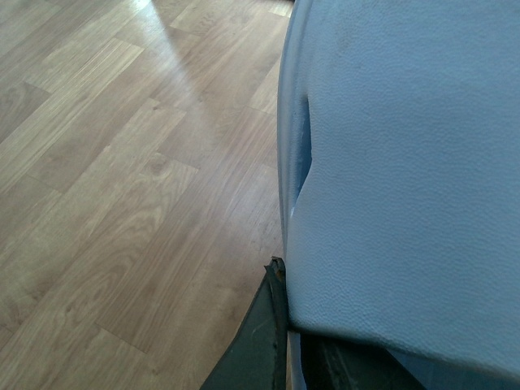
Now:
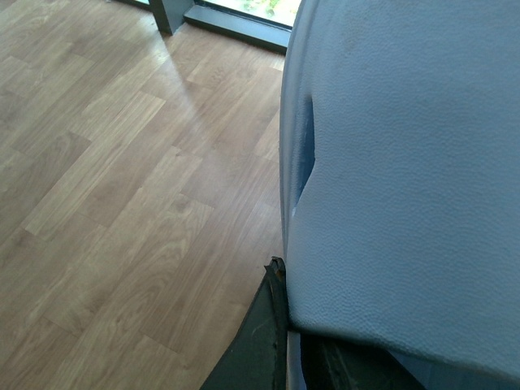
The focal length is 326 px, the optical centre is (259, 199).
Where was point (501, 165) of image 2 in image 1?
moved
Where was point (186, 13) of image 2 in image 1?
out of view
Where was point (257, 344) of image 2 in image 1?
on the gripper
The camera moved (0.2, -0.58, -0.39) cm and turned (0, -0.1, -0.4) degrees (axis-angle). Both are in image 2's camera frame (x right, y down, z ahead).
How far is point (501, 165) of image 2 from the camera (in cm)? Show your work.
In image 1: it moved, so can't triangulate
Depth ≈ 5.7 cm
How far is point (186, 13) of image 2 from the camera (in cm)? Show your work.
In image 1: out of view, so can't triangulate
Depth ≈ 109.5 cm
